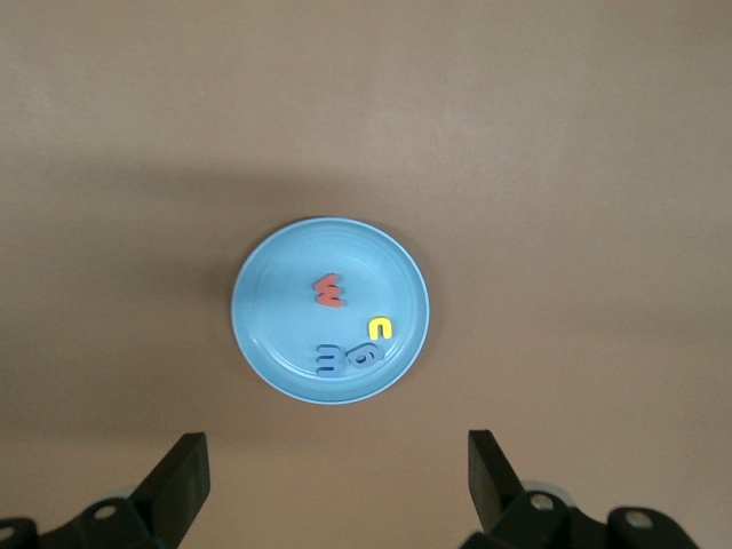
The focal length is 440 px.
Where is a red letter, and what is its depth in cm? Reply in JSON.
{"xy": [328, 291], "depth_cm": 45.3}
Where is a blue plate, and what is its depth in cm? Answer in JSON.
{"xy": [270, 332], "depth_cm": 46.7}
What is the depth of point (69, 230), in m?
0.44
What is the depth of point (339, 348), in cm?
47.5
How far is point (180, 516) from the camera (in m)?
0.13
